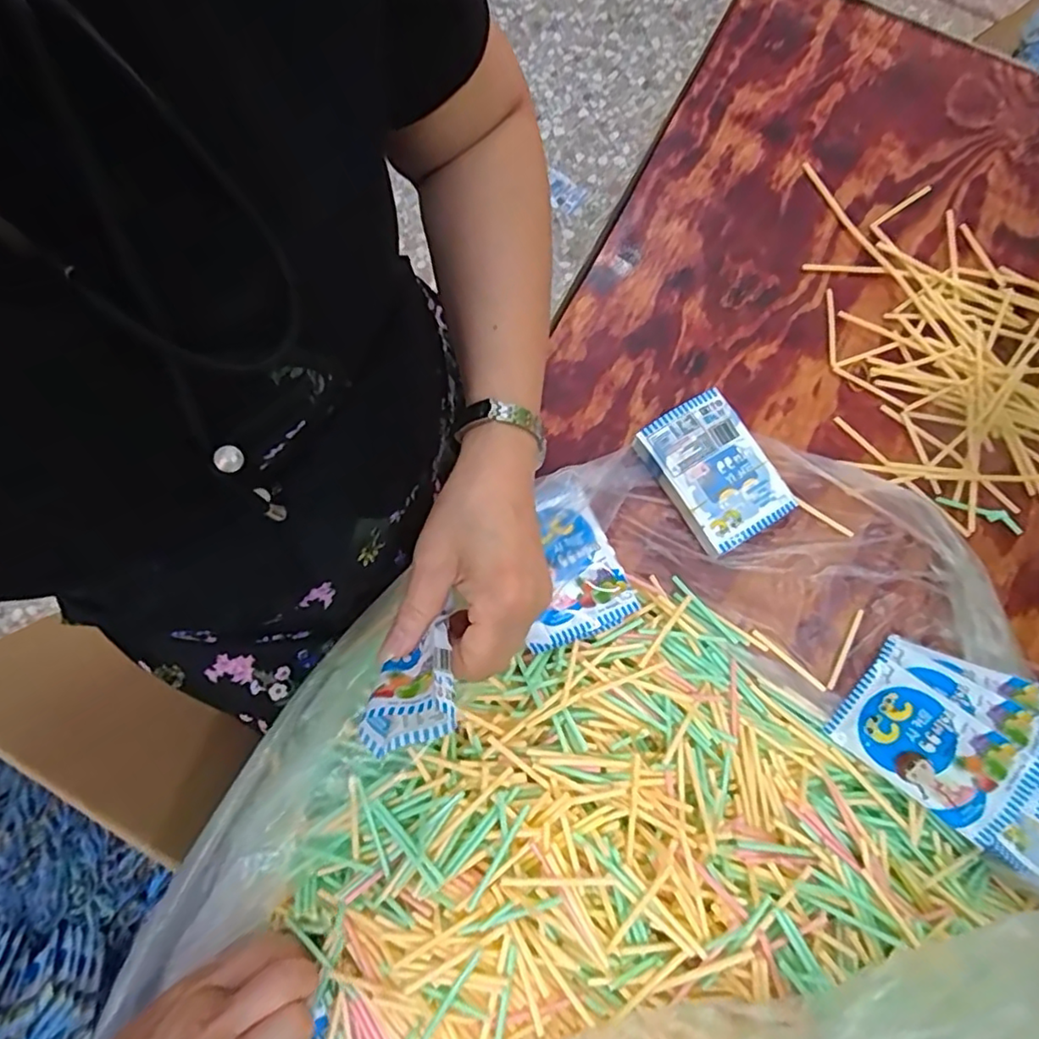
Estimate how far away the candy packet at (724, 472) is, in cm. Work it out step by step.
Endpoints: (670, 410), (757, 535)
Real span ≈ 11.0 cm
Span in the image = sqrt((757 - 670)^2 + (535 - 410)^2) = 152 px
Focal length ≈ 620 px
Depth = focal length * real span / span in the image = 620 * 11.0 / 152 = 44.9 cm
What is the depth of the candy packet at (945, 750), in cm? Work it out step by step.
Endpoints: (868, 667), (1020, 776)
Real span ≈ 12.0 cm
Span in the image = sqrt((1020 - 868)^2 + (776 - 667)^2) = 187 px
Depth = focal length * real span / span in the image = 620 * 12.0 / 187 = 39.8 cm
